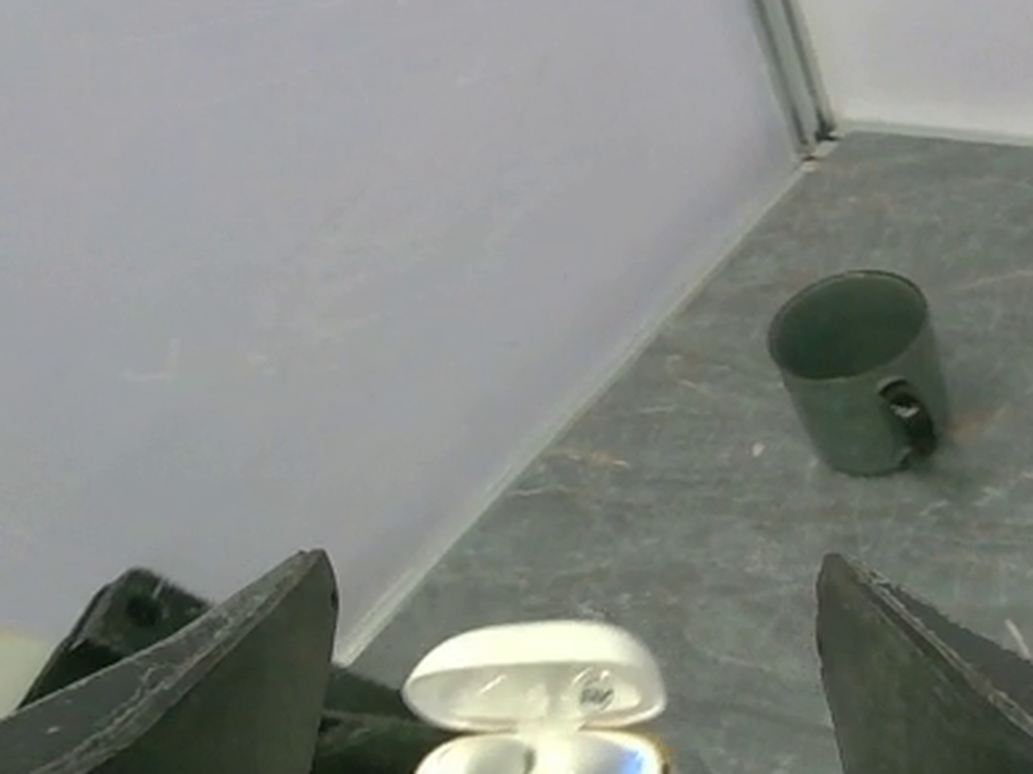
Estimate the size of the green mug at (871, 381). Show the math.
True size: about 11.7 cm
Edge pixels: (825, 278), (908, 461)
Size in pixels = sqrt((908 - 825)^2 + (461 - 278)^2) = 201 px
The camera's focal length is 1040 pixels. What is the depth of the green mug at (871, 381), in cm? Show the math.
Distance = focal length * true size / size in pixels = 1040 * 11.7 / 201 = 60.5 cm
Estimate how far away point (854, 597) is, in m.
0.13
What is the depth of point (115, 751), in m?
0.08
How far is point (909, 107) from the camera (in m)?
0.86
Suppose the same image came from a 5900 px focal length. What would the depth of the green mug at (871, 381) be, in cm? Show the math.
Distance = focal length * true size / size in pixels = 5900 * 11.7 / 201 = 343.4 cm
